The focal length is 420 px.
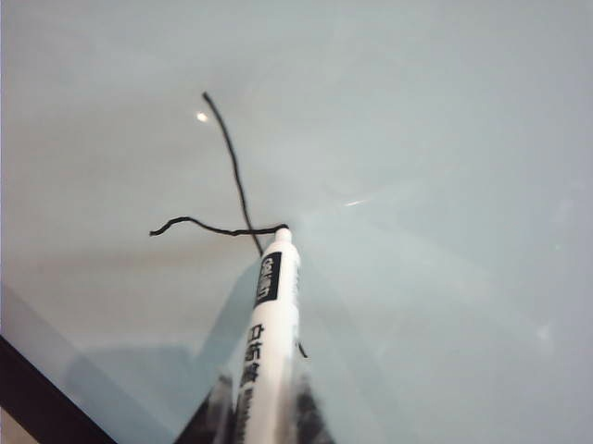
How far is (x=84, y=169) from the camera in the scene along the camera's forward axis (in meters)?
0.269

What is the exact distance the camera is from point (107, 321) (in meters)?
0.281

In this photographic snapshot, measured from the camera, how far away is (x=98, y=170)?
0.880ft

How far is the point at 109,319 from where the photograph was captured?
0.281 meters

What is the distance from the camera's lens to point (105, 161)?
26.8 centimetres

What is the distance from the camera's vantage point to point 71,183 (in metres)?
0.270

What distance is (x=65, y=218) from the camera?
273 millimetres
